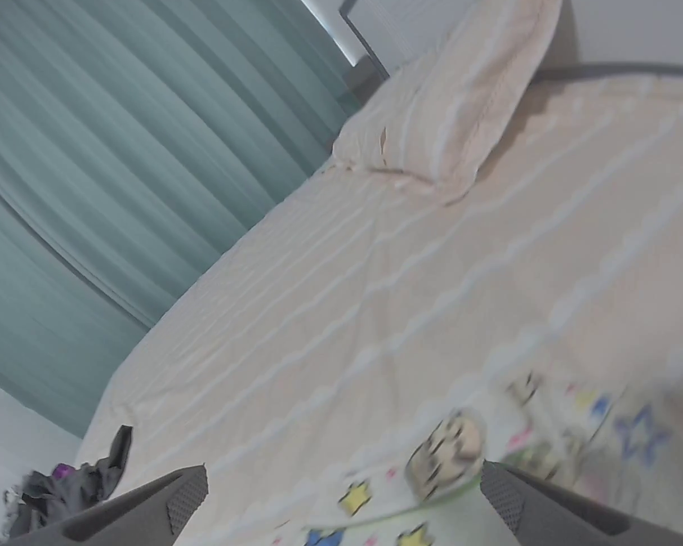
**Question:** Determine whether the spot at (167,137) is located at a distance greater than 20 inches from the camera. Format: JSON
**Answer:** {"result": true}

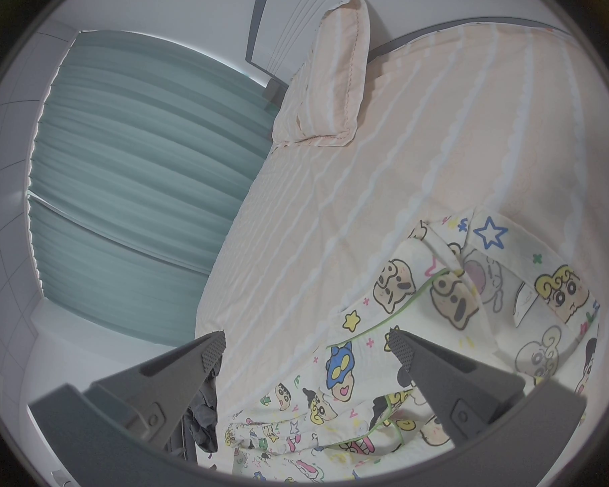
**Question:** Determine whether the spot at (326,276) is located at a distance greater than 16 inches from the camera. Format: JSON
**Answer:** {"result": false}

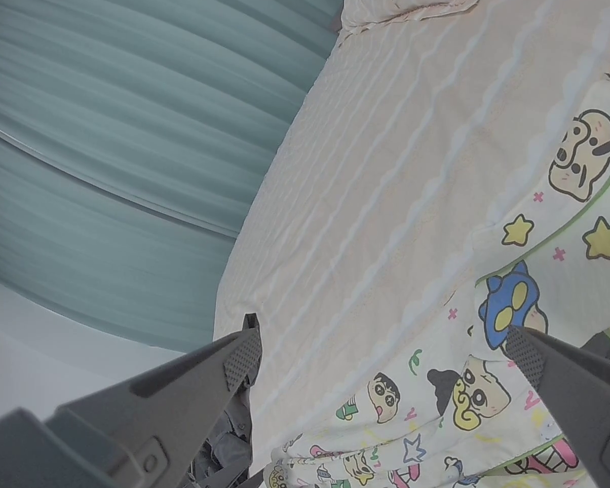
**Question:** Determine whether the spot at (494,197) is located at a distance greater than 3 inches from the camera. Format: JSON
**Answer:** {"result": true}

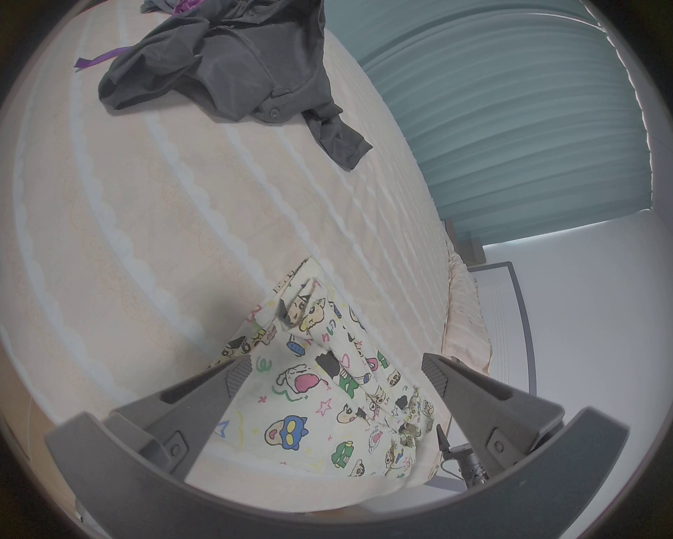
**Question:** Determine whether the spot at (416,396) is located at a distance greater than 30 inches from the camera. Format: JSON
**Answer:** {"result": false}

